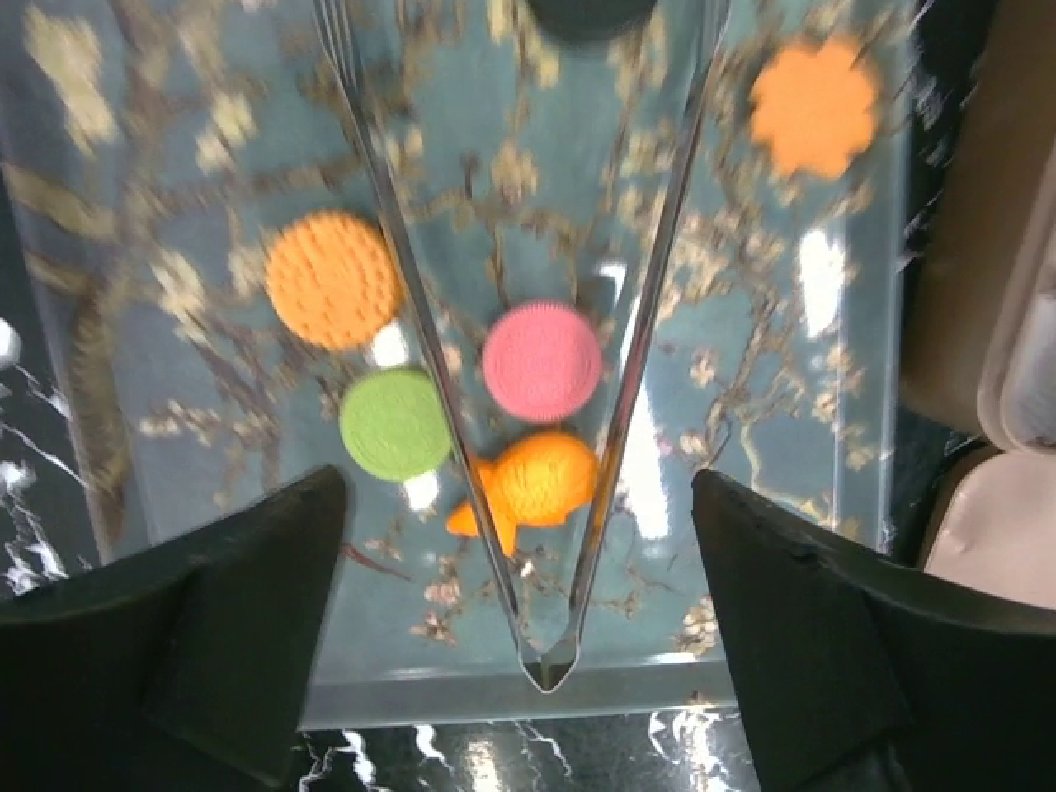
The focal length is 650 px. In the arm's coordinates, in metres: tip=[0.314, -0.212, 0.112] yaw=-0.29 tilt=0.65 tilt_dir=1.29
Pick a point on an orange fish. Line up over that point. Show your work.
Orange fish: at (545, 477)
Going straight down, the gripper lands at: (527, 400)
Offset right in the picture ≈ 0.007 m
Offset up in the picture ≈ -0.027 m
Picture right, in the arm's axes = (cos(yaw), sin(yaw)) = (cos(-0.29), sin(-0.29)) = (0.958, -0.286)
Picture up, in the arm's axes = (-sin(yaw), cos(yaw)) = (0.286, 0.958)
Move = offset right * picture right + offset up * picture up = 0.007 * (0.958, -0.286) + (-0.027) * (0.286, 0.958) = (-0.001, -0.028) m
New position = tip + move = (0.314, -0.212) + (-0.001, -0.028) = (0.313, -0.240) m
Length of the move = sqrt((-0.001)^2 + (-0.028)^2) = 0.028 m
Lined up before the move (within 0.02 m)? 0.028 >= 0.02, so no
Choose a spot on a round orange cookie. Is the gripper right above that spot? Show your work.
Round orange cookie: at (335, 292)
Going straight down, the gripper lands at: (527, 400)
Offset right in the picture ≈ -0.068 m
Offset up in the picture ≈ 0.039 m
Picture right, in the arm's axes = (cos(yaw), sin(yaw)) = (cos(-0.29), sin(-0.29)) = (0.958, -0.286)
Picture up, in the arm's axes = (-sin(yaw), cos(yaw)) = (0.286, 0.958)
Move = offset right * picture right + offset up * picture up = -0.068 * (0.958, -0.286) + 0.039 * (0.286, 0.958) = (-0.054, 0.057) m
New position = tip + move = (0.314, -0.212) + (-0.054, 0.057) = (0.260, -0.155) m
Length of the move = sqrt((-0.054)^2 + 0.057^2) = 0.079 m
Lined up (within 0.02 m)? 0.079 >= 0.02, so no
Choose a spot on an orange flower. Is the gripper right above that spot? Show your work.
Orange flower: at (815, 91)
Going straight down, the gripper lands at: (527, 400)
Offset right in the picture ≈ 0.094 m
Offset up in the picture ≈ 0.107 m
Picture right, in the arm's axes = (cos(yaw), sin(yaw)) = (cos(-0.29), sin(-0.29)) = (0.958, -0.286)
Picture up, in the arm's axes = (-sin(yaw), cos(yaw)) = (0.286, 0.958)
Move = offset right * picture right + offset up * picture up = 0.094 * (0.958, -0.286) + 0.107 * (0.286, 0.958) = (0.121, 0.076) m
New position = tip + move = (0.314, -0.212) + (0.121, 0.076) = (0.435, -0.136) m
Length of the move = sqrt(0.121^2 + 0.076^2) = 0.143 m
Lined up (within 0.02 m)? 0.143 >= 0.02, so no
